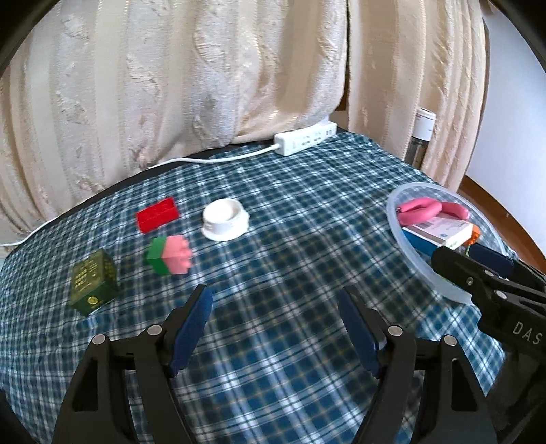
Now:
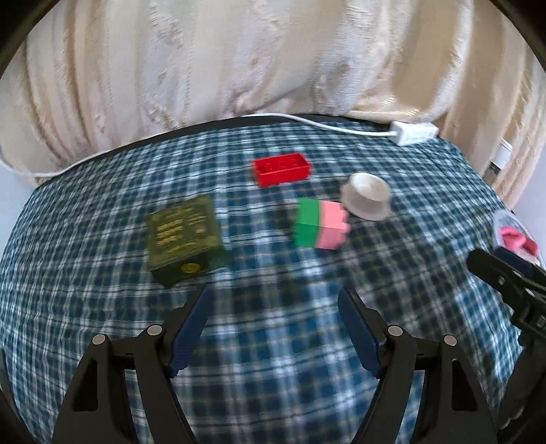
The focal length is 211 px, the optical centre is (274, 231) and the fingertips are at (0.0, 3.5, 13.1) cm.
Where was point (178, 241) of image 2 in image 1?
[84, 284]
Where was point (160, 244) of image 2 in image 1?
[76, 287]
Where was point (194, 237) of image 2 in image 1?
[91, 279]
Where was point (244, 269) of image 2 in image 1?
[126, 297]
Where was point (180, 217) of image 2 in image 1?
[86, 268]
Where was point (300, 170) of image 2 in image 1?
[169, 212]
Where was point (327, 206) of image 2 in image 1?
[170, 240]
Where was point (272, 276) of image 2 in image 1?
[141, 300]
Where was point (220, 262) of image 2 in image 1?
[110, 294]
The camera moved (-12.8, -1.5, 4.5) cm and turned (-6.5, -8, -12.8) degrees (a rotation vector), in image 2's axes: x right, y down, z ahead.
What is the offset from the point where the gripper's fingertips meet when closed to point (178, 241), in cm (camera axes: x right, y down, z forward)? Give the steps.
In image 1: (84, 284)
Lens distortion: too large to triangulate
Depth by eye ~ 15.4 cm
Right of the camera ~ -7.5 cm
Down from the camera ~ 0.8 cm
Offset = (right, down, depth) - fingertips = (-7.5, 0.8, 15.4) - (0.0, 3.5, 13.1) = (-7.5, -2.7, 2.3) cm
Would the fingertips close on that exact spot? no
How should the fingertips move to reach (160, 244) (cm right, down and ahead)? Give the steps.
In image 1: (76, 287)
Lens distortion: too large to triangulate
Depth by eye ~ 15.3 cm
Right of the camera ~ -9.2 cm
Down from the camera ~ 1.0 cm
Offset = (right, down, depth) - fingertips = (-9.2, 1.0, 15.3) - (0.0, 3.5, 13.1) = (-9.2, -2.5, 2.2) cm
Would the fingertips close on that exact spot? no
